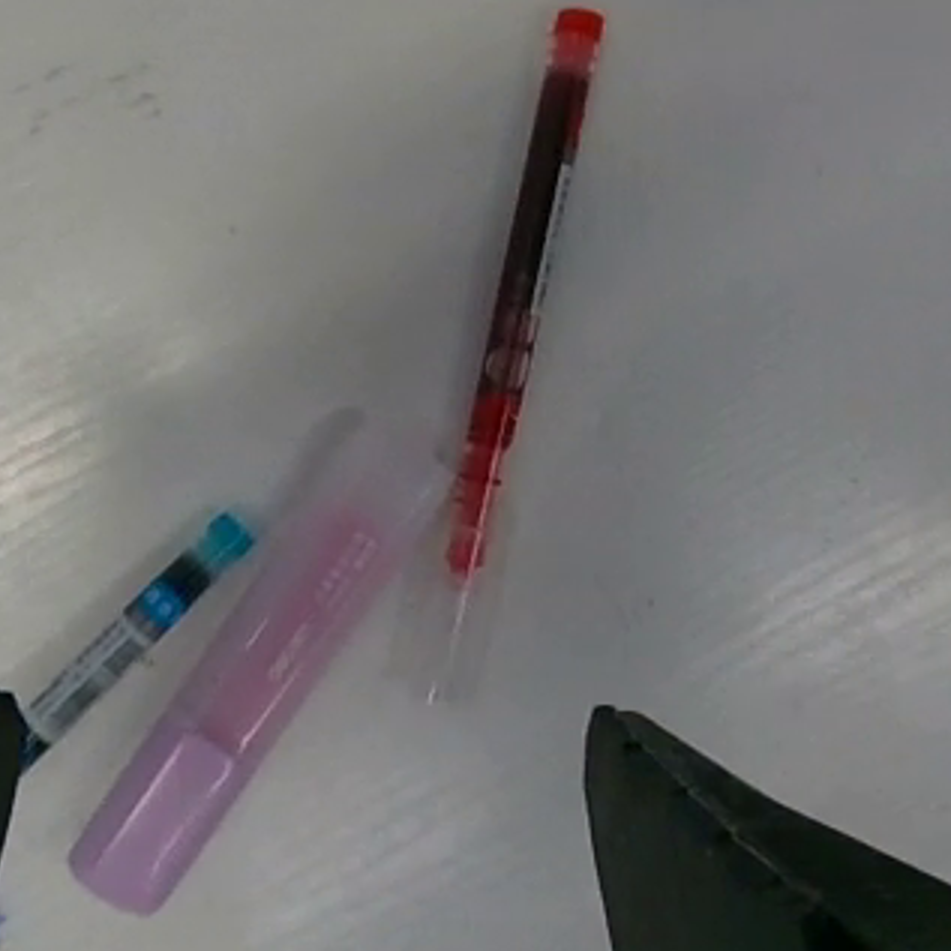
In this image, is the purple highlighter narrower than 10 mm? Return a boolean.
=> false
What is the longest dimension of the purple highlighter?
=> 119 mm
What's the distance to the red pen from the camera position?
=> 226 mm
